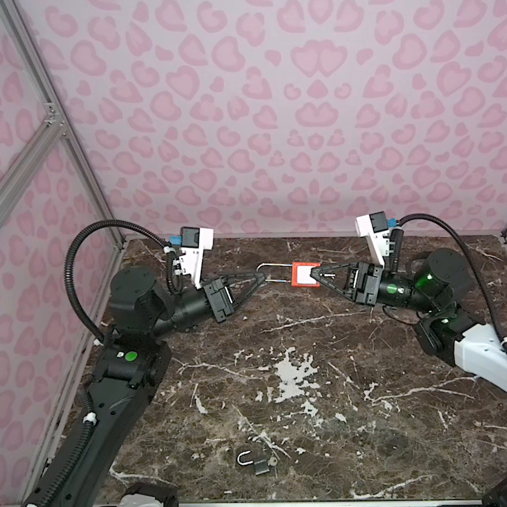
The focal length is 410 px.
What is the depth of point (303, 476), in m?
0.809
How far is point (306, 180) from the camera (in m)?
1.123
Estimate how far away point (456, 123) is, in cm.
99.7
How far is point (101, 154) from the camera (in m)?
1.053
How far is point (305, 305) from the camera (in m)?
1.073
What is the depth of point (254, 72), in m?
0.911
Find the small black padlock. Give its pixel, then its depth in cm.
(261, 467), 81.0 cm
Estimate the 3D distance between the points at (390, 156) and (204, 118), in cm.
47.8
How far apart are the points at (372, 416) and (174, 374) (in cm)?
45.6
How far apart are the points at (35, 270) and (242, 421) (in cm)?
56.1
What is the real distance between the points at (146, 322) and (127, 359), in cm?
5.3
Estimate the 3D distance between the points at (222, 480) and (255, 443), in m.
0.093
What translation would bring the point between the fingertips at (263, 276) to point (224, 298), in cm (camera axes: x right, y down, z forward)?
-5.4, 3.1, -4.3
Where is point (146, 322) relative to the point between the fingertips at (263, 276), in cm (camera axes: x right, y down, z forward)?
-14.8, 5.9, -10.8
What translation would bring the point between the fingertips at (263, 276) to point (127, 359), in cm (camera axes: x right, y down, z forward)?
-16.9, 10.6, -12.0
